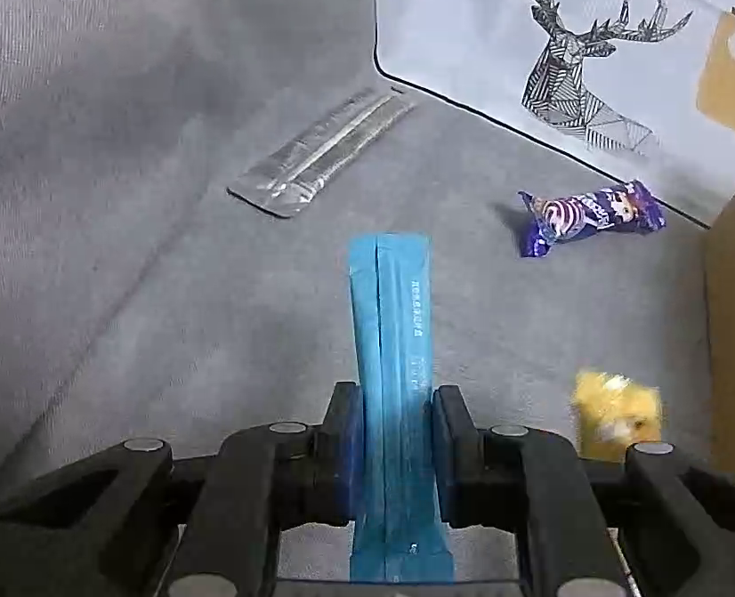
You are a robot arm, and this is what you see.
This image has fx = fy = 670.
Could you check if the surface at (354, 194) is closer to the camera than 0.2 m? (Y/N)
N

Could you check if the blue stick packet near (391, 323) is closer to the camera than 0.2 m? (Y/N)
Y

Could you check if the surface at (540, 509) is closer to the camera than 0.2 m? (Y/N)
Y

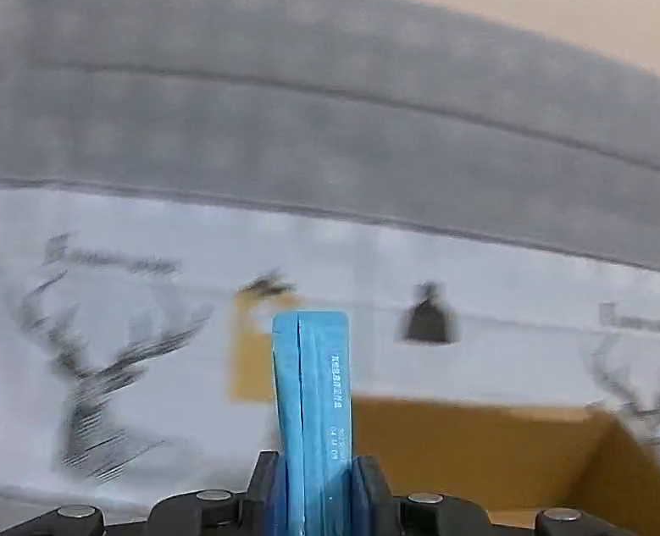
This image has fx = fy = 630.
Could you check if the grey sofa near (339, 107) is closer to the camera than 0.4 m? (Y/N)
N

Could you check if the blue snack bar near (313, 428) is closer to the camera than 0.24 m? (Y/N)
Y

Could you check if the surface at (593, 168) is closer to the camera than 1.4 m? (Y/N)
Y

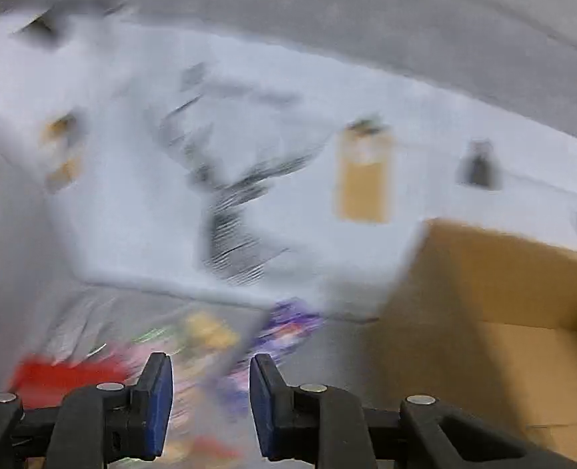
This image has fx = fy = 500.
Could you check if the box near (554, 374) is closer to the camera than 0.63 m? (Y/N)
Y

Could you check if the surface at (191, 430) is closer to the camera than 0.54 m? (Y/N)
Y

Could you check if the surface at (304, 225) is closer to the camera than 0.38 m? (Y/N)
N

